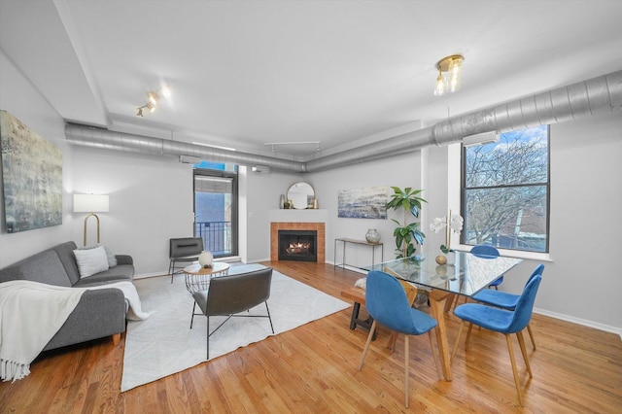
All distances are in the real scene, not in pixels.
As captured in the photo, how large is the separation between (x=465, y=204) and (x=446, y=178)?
63 cm

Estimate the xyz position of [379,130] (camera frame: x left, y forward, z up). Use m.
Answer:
(-1.28, 4.35, 1.43)

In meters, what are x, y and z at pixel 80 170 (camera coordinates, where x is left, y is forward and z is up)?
(3.86, 3.89, 0.61)

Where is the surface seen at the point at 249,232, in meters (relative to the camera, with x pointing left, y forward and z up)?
(1.52, 5.74, -0.64)

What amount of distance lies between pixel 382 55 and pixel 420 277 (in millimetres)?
2068

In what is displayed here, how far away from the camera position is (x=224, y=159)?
184 inches

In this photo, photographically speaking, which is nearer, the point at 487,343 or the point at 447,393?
the point at 447,393

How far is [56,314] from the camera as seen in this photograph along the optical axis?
1.99 metres

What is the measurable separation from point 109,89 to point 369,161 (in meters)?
4.21

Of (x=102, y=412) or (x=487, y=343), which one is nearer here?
(x=102, y=412)

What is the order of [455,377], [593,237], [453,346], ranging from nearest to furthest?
[455,377] < [453,346] < [593,237]

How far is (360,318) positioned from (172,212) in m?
4.10

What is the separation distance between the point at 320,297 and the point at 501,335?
216 cm

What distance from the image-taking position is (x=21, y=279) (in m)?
1.96

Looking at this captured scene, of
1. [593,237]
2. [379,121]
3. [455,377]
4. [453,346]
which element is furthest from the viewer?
[379,121]

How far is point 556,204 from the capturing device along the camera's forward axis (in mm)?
2951

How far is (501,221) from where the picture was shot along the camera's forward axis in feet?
12.0

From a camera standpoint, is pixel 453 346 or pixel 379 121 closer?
pixel 453 346

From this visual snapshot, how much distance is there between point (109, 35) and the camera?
194cm

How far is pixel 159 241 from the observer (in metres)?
4.58

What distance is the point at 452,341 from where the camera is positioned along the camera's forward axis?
2.38 m

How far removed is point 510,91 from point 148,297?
5.59 m

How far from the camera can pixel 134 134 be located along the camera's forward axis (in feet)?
12.9
